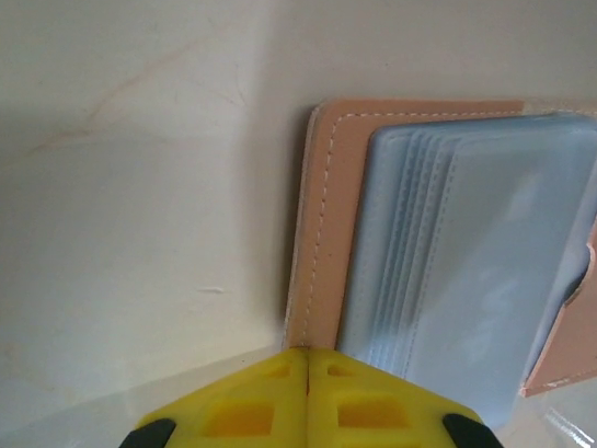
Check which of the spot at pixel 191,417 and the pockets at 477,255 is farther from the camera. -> That's the pockets at 477,255.
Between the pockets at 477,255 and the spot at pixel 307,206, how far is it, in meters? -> 0.042 m or so.
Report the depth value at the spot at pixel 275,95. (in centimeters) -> Around 6.8 cm.
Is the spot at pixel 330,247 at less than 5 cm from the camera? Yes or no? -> no
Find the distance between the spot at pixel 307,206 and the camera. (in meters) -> Close to 0.074 m.
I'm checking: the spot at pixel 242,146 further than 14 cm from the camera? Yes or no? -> no
